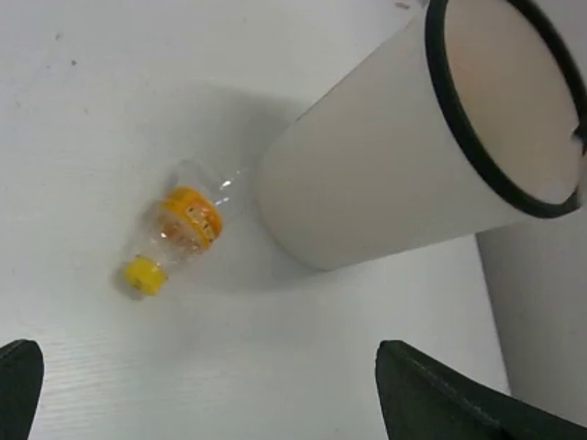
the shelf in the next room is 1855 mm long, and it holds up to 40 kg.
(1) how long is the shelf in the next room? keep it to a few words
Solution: 1855 mm
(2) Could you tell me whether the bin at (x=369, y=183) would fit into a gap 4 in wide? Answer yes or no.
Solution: No.
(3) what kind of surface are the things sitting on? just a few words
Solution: a plain, whitish flat surface
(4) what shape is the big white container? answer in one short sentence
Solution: it's a round, open-topped cylinder.
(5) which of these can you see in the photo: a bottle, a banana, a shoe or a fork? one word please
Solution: bottle
